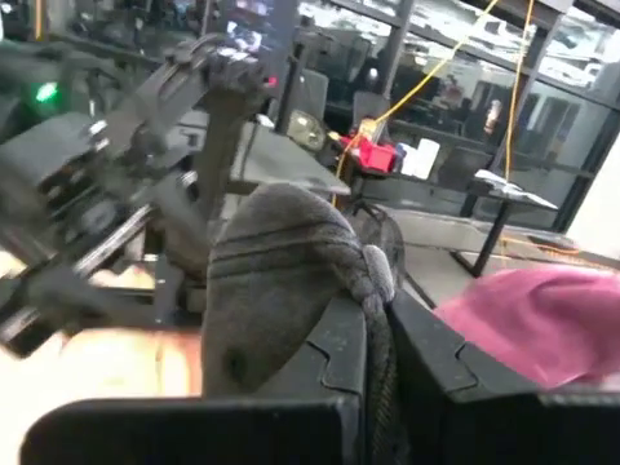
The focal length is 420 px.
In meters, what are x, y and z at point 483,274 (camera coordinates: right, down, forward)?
(1.473, 0.356, 3.448)

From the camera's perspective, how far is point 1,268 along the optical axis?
693mm

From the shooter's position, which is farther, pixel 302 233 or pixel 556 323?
pixel 556 323

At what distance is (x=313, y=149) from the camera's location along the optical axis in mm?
3387

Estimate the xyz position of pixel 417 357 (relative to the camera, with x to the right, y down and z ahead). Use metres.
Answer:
(0.018, 0.021, 0.068)

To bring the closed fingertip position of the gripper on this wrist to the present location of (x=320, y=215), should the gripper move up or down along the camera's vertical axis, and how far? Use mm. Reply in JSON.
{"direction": "up", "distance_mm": 23}

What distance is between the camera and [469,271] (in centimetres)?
344.4

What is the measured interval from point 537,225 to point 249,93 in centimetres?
540.7

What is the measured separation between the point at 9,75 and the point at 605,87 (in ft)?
18.260

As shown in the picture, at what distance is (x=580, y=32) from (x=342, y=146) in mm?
3268

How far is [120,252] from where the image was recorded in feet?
1.045

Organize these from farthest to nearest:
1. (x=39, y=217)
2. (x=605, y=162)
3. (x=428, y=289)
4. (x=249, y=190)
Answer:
(x=605, y=162) > (x=428, y=289) > (x=249, y=190) > (x=39, y=217)

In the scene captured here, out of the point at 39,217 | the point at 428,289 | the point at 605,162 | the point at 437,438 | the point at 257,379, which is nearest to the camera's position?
the point at 437,438

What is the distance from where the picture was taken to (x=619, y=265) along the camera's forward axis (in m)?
4.034

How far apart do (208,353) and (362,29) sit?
393.6cm

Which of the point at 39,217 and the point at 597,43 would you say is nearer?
the point at 39,217

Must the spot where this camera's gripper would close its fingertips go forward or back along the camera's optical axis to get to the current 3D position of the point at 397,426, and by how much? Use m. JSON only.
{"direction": "back", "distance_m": 0.027}

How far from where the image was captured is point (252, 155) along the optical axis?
1.170 metres

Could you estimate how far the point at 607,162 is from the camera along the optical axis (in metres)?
4.652

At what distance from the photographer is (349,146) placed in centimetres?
261.7

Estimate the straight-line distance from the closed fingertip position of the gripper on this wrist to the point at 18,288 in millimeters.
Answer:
251

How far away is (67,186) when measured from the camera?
29.1 cm

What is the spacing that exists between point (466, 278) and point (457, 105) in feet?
5.755

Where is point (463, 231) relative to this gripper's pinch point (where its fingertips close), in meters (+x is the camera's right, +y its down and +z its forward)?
(1.606, -0.026, 4.223)

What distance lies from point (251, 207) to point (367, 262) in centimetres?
3.4

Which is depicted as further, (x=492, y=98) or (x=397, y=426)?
(x=492, y=98)

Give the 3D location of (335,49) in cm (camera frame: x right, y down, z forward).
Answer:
(22.2, -158.6, 361.5)
